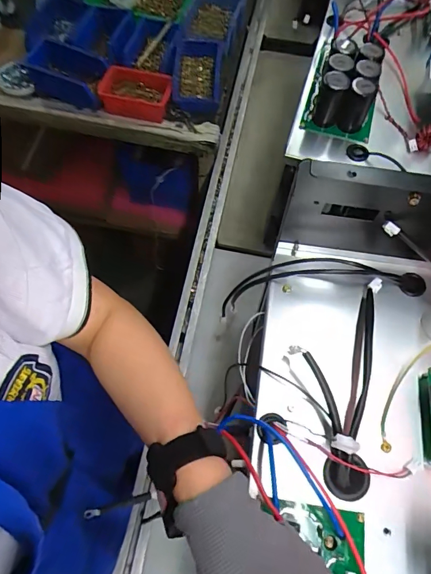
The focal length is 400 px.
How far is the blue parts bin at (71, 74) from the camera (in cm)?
85.2
